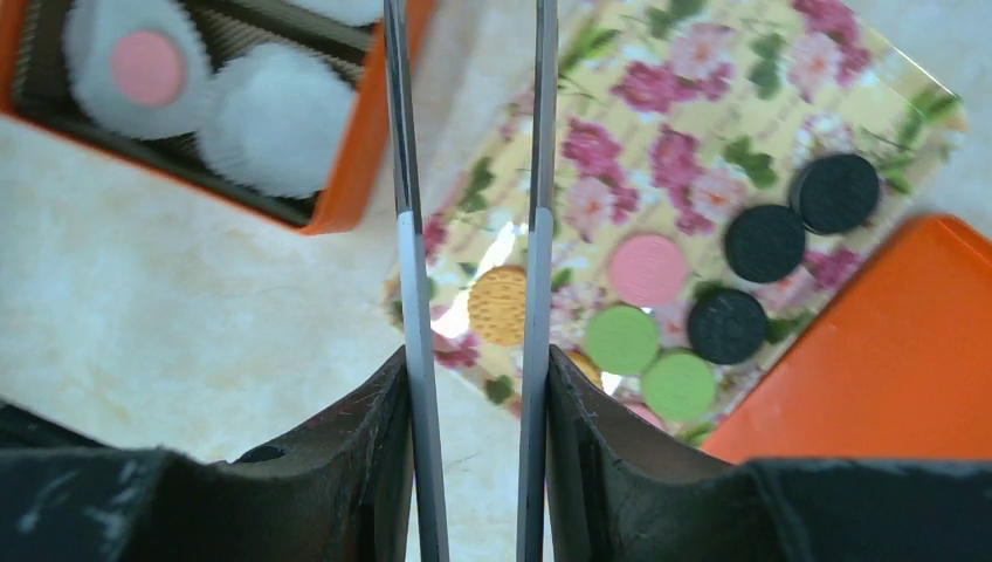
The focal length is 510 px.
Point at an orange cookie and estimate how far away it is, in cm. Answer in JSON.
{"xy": [498, 305], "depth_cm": 30.8}
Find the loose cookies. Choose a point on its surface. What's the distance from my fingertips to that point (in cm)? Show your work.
Where the fingertips would meet: at (482, 354), depth ≈ 14.9 cm
Loose cookies: at (646, 269), depth ≈ 30.1 cm
Ahead = object depth - fingertip depth = 30.1 - 14.9 = 15.2 cm
Right of the fingertips ≈ 9.3 cm
Down from the fingertips ≈ -2.9 cm
Straight-line distance = √(ahead² + right² + down²) = √(15.2² + 9.3² + (-2.9)²) = 18.1 cm
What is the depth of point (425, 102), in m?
0.311
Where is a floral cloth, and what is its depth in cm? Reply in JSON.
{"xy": [702, 70], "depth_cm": 29.2}
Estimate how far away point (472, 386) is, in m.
0.313
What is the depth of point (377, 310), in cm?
32.9
